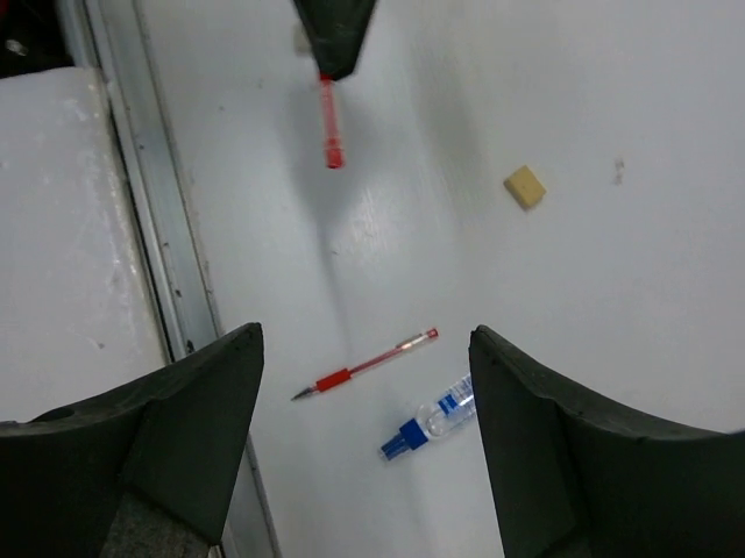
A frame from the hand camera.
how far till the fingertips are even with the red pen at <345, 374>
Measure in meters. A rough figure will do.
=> approx. 0.11 m
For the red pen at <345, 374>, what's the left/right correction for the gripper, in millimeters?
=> left: 27 mm
